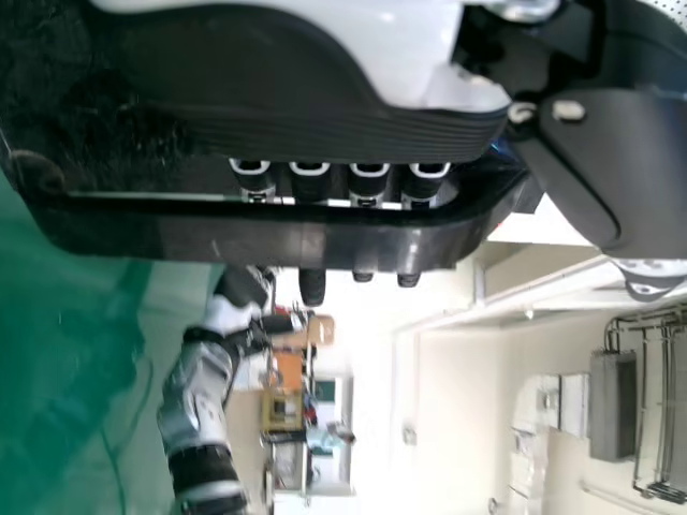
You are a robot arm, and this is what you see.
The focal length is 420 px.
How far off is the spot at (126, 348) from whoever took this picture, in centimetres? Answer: Approx. 35.9 cm.
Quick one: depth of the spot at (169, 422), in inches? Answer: Approx. 13.3 in.
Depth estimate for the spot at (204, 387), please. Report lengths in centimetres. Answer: Approx. 36.0 cm.
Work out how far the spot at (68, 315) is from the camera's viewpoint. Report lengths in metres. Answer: Approx. 0.268 m.
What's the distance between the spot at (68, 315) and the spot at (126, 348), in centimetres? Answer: Approx. 10.3 cm.
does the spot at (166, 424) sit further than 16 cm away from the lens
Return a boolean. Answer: True
